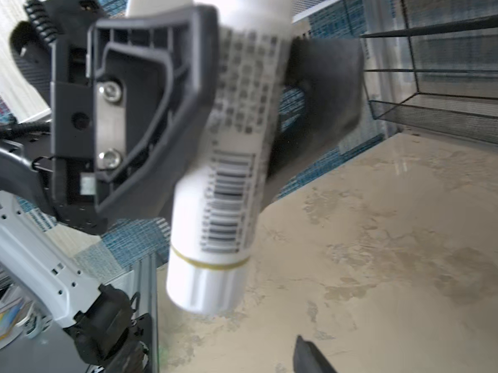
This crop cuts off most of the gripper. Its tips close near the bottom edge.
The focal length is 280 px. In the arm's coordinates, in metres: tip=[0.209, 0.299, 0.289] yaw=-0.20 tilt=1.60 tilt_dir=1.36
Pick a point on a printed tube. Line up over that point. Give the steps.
Printed tube: pixel (230, 160)
Going straight down, the gripper lands at: (216, 361)
Error right in the image ≈ 0.029 m
Error up in the image ≈ -0.002 m
Image right, in the arm's axes = (cos(yaw), sin(yaw)) = (cos(-0.20), sin(-0.20)) = (0.980, -0.199)
Image up, in the arm's axes = (-sin(yaw), cos(yaw)) = (0.199, 0.980)
Move = error right · image right + error up · image up = 0.029 · (0.980, -0.199) + (-0.002) · (0.199, 0.980) = (0.028, -0.008) m
Target = tip + move = (0.209, 0.299) + (0.028, -0.008) = (0.237, 0.291) m
Length of the move = √(0.028² + (-0.008)²) = 0.029 m
Already lined up (within 0.02 m)? 0.029 ≥ 0.02, so no
